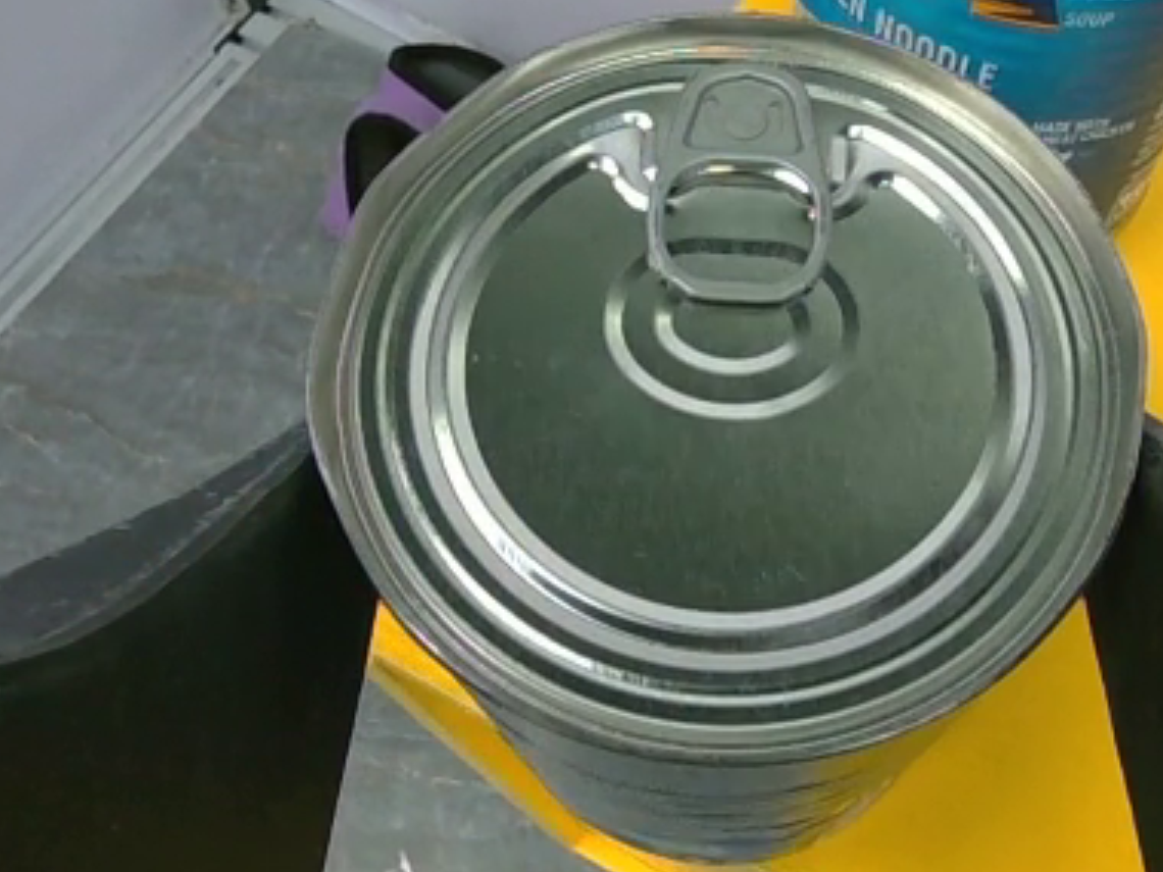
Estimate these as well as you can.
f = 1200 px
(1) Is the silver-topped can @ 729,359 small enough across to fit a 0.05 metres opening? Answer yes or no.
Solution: no
